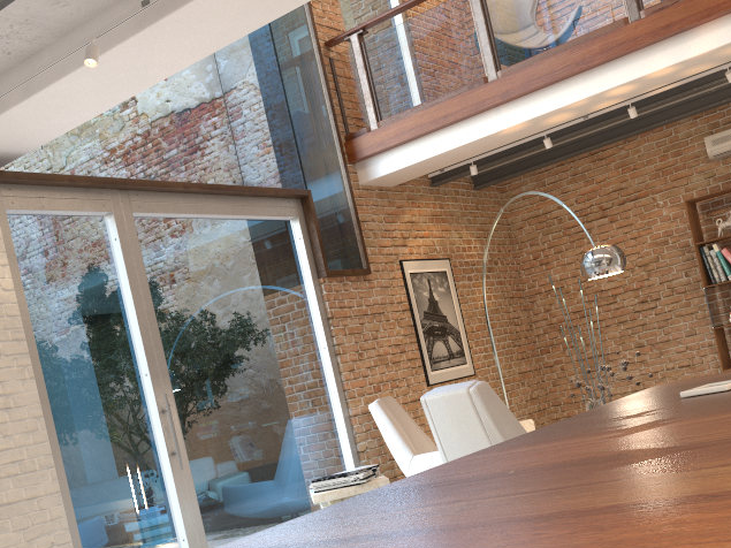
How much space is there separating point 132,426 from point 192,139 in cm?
286

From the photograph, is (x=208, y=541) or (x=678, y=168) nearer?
(x=208, y=541)

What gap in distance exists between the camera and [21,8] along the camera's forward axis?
4.55 metres

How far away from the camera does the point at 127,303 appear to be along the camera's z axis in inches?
257

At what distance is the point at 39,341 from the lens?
588cm

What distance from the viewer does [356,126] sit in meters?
9.03

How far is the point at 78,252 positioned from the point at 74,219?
0.71 ft

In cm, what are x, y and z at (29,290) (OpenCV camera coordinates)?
(-200, 10, 593)

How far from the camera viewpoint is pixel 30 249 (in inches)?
237

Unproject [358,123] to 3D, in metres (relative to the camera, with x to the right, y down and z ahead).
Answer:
(-0.07, -1.29, 9.01)

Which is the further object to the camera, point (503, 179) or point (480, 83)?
point (503, 179)

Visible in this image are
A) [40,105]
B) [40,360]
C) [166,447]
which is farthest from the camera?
[166,447]

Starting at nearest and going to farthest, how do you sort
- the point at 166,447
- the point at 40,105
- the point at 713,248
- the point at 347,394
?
the point at 40,105
the point at 166,447
the point at 347,394
the point at 713,248

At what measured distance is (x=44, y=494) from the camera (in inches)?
216

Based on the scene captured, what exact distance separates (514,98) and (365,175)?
152cm

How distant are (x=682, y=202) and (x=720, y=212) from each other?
0.39 meters

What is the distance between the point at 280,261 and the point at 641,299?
443 centimetres

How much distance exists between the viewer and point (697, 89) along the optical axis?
870 cm

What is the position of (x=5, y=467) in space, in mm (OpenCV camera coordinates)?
(-1975, 1055, 5338)

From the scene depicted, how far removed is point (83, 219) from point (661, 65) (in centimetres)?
425

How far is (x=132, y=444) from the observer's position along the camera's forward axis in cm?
625

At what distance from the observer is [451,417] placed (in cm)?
526

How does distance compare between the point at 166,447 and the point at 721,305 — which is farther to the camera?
the point at 721,305
